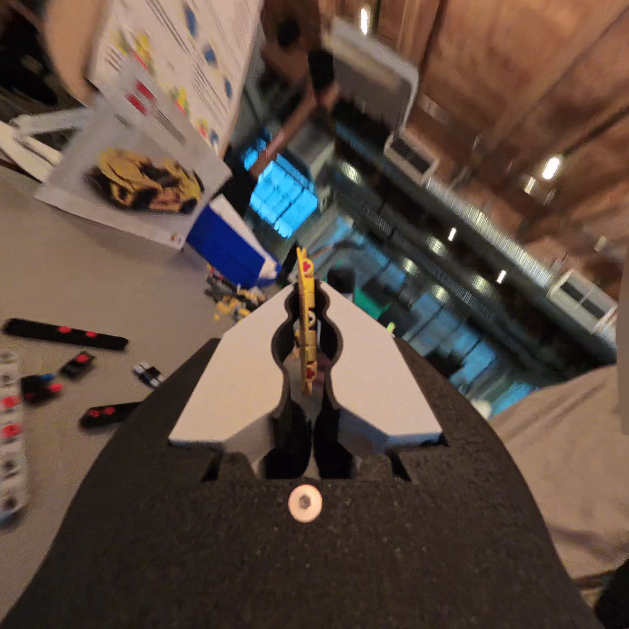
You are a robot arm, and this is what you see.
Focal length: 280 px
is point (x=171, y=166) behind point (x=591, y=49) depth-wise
No

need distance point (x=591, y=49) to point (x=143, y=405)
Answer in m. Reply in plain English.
That's roughly 3.51m.

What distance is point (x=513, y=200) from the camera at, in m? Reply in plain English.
Looks like 3.74m.

